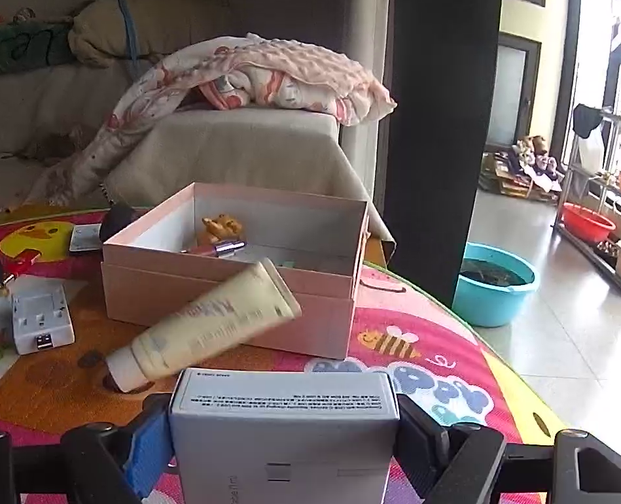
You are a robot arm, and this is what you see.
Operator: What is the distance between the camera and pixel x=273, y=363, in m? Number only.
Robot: 0.351
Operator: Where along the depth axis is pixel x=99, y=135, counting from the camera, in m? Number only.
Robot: 0.696
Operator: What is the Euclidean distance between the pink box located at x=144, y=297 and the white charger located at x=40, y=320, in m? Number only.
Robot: 0.088
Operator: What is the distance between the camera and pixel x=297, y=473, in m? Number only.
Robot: 0.115
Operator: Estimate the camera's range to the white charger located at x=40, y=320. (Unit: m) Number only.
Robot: 0.338
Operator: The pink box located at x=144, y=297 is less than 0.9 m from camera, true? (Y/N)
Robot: Y
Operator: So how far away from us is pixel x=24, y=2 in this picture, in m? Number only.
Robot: 1.286
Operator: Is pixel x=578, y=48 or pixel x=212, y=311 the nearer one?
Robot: pixel x=212, y=311
